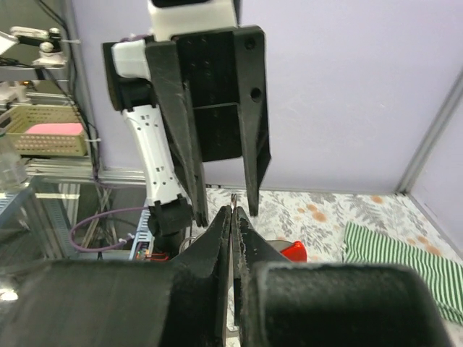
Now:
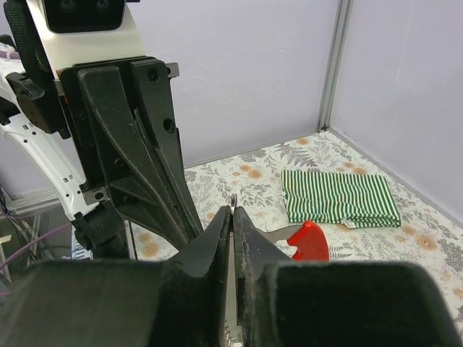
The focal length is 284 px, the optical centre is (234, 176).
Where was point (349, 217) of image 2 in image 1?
hidden
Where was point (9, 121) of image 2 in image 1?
[132, 110]
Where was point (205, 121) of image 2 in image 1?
[287, 151]
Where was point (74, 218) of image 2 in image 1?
[153, 204]
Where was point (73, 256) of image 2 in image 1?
[136, 236]
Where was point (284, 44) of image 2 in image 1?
[388, 100]
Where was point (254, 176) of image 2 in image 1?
[318, 218]
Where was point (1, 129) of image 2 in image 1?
[125, 115]
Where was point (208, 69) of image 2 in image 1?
[306, 105]
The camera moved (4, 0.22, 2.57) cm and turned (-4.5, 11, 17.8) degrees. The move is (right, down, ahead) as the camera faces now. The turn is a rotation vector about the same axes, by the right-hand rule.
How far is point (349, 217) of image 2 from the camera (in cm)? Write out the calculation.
Match in image 1: hidden, so can't triangulate
Depth ≈ 65.9 cm
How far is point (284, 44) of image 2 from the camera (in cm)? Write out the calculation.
Match in image 1: (388, 100)
Lens distortion: small
With the camera's turn undone = (388, 100) rotated by (4.5, -11, -17.8) degrees = (296, 48)
Shift in x = 296 − 284 = 12 px
Pixels from centre = 296 − 234 = 62 px
Depth = (focal length × move right − pixels from centre × move ahead) / shift = (284 × 4 − 62 × 2.57) / 12 = (1136 − 159.34) / 12 = 976.66 / 12 = 81.4 cm
